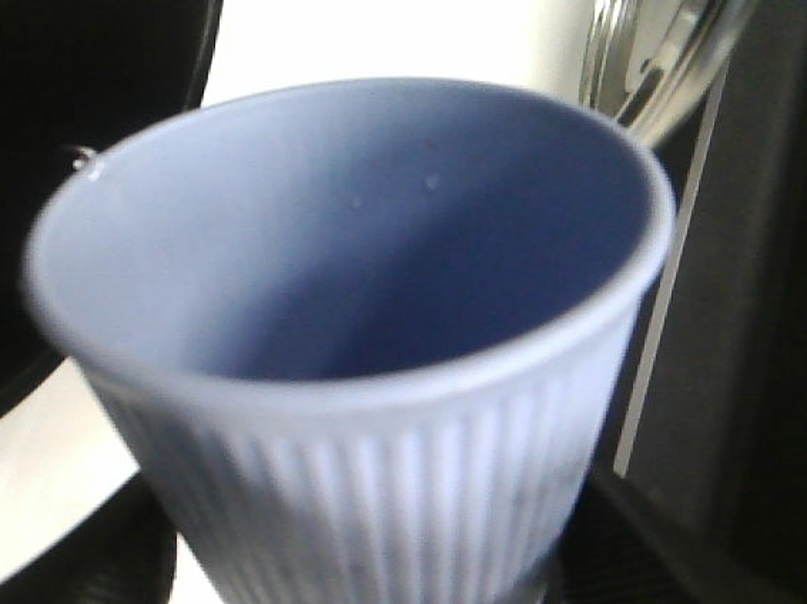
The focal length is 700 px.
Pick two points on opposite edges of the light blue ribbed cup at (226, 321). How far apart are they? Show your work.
Physical size: about 7.1 cm
Edge pixels: (27, 250), (590, 453)
Size in the image = sqrt((590 - 27)^2 + (453 - 250)^2) = 598 px
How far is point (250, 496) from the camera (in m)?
0.07
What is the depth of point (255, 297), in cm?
13.0
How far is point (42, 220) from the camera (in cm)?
8.7
